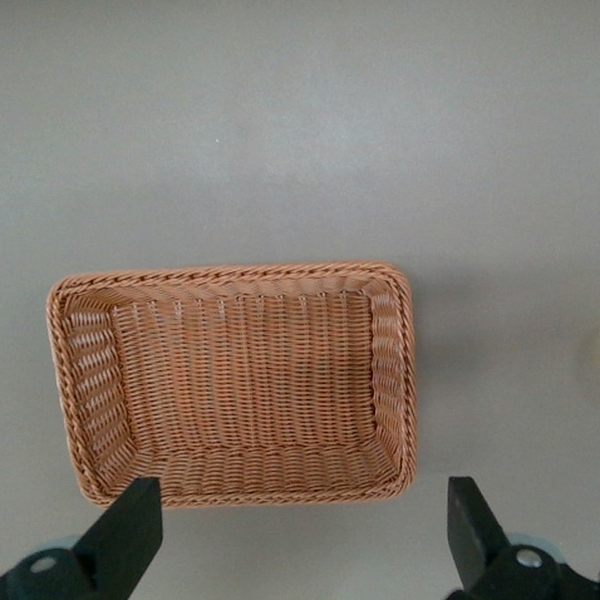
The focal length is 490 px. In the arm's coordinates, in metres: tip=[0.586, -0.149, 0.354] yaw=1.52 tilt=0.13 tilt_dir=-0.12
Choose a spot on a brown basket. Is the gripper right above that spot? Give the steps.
Brown basket: pixel (99, 373)
Going straight down, the gripper lands at: (329, 292)
Error right in the image ≈ -0.237 m
Error up in the image ≈ -0.078 m
Image right, in the arm's axes = (cos(yaw), sin(yaw)) = (cos(1.52), sin(1.52)) = (0.051, 0.999)
Image up, in the arm's axes = (-sin(yaw), cos(yaw)) = (-0.999, 0.051)
Move = error right × image right + error up × image up = -0.237 × (0.051, 0.999) + (-0.078) × (-0.999, 0.051) = (0.066, -0.241) m
New position = tip + move = (0.586, -0.149) + (0.066, -0.241) = (0.652, -0.390) m
Length of the move = √(0.066² + (-0.241)²) = 0.250 m
Lined up (within 0.02 m)? 0.250 ≥ 0.02, so no
